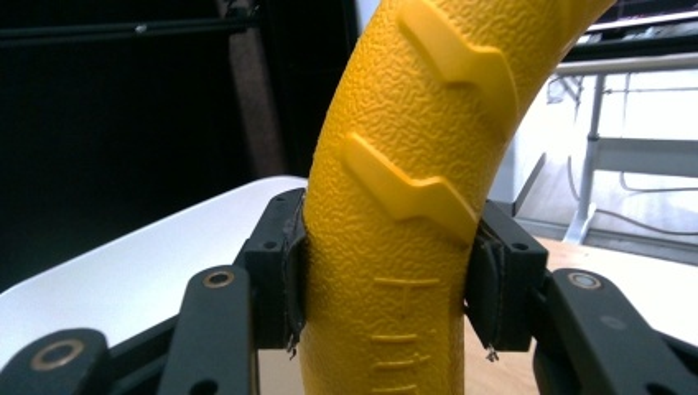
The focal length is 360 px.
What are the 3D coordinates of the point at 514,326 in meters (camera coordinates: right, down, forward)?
(0.035, 0.027, 0.075)

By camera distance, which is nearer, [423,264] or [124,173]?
[423,264]

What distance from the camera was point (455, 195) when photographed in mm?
68

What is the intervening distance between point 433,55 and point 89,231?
4.358 feet

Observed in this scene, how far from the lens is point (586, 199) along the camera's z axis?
1434mm

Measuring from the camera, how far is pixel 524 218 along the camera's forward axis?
1701mm

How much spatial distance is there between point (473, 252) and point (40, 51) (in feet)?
4.160

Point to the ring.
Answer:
[395, 223]

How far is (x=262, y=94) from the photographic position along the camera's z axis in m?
1.518

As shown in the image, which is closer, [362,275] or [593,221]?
[362,275]

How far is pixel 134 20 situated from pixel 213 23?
0.238 meters

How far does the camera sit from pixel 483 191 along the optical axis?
0.072m

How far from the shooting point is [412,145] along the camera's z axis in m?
0.065

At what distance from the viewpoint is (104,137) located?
3.574 feet

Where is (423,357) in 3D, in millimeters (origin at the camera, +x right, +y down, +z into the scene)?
(16, 35, 77)

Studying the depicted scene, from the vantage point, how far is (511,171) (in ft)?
5.255

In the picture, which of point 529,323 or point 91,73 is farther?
point 91,73

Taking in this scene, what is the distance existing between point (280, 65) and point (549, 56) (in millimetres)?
1473
